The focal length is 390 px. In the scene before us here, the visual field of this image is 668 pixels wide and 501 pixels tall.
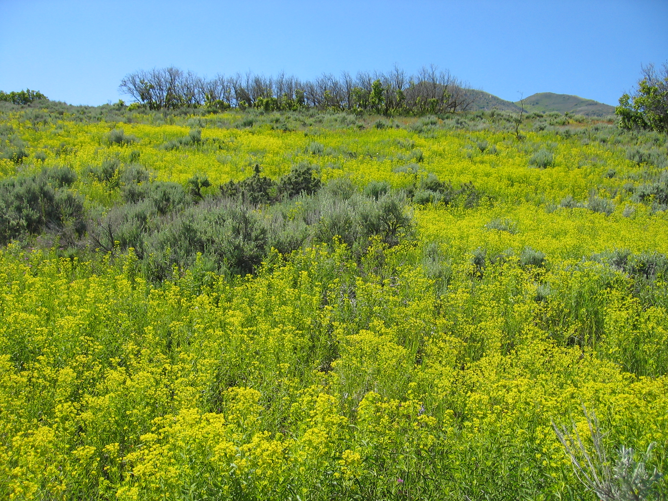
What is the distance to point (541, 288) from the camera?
521 cm

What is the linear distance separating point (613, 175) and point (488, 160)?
4009mm

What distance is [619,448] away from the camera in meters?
2.29

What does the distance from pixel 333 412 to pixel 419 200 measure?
7.95m

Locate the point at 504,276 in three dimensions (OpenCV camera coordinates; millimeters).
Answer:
(2491, 385, 5652)

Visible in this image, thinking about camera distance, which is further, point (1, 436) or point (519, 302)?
point (519, 302)

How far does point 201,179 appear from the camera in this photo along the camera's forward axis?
10180 millimetres

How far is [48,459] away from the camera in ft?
7.88

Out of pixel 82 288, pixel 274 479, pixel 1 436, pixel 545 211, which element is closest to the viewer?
pixel 274 479

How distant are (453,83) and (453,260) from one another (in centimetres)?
4125

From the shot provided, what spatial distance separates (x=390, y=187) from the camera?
10.2 meters

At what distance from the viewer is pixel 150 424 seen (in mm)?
2861

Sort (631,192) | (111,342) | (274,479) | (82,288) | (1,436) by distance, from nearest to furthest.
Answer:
(274,479), (1,436), (111,342), (82,288), (631,192)

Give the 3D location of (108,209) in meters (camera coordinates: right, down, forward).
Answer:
(-4.98, -0.91, 8.55)

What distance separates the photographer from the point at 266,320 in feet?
14.2

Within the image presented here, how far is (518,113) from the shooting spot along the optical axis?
30906mm

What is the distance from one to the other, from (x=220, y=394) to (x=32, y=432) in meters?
1.34

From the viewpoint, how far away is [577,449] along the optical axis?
2.21 m

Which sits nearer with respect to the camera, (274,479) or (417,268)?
(274,479)

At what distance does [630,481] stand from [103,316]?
176 inches

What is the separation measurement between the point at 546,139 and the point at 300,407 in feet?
65.5

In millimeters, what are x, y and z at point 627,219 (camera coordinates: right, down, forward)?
(6816, -726, 8969)

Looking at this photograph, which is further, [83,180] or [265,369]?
[83,180]
